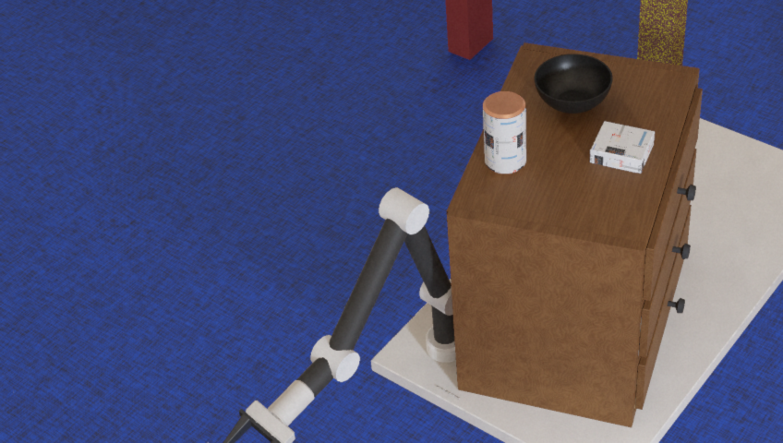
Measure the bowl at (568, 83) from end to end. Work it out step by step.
Real size ≈ 12.6 cm
Endpoints: (535, 83), (611, 83)
Size in pixels = 611 - 535 = 76 px
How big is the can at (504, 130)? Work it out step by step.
Real size ≈ 13.2 cm
Endpoints: (503, 91), (506, 173)
Size in pixels = sqrt((506 - 503)^2 + (173 - 91)^2) = 82 px
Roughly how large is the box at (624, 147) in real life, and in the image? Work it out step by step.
Real size ≈ 8.7 cm
Endpoints: (595, 141), (649, 152)
Size in pixels = sqrt((649 - 595)^2 + (152 - 141)^2) = 55 px
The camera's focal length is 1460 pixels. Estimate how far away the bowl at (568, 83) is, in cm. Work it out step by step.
Distance from the camera = focal length * real size / size in pixels = 1460 * 12.6 / 76 = 242.1 cm
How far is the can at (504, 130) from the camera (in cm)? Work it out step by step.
Distance from the camera = focal length * real size / size in pixels = 1460 * 13.2 / 82 = 235.0 cm
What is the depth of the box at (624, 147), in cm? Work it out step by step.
Distance from the camera = focal length * real size / size in pixels = 1460 * 8.7 / 55 = 230.9 cm
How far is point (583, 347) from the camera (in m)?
2.364
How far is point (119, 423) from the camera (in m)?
3.479
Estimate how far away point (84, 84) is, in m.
4.447
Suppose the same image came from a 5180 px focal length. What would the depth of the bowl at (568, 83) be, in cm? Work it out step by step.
Distance from the camera = focal length * real size / size in pixels = 5180 * 12.6 / 76 = 858.8 cm
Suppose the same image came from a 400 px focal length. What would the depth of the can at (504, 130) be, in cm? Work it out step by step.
Distance from the camera = focal length * real size / size in pixels = 400 * 13.2 / 82 = 64.4 cm
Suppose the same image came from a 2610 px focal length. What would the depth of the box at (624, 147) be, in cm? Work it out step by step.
Distance from the camera = focal length * real size / size in pixels = 2610 * 8.7 / 55 = 412.9 cm
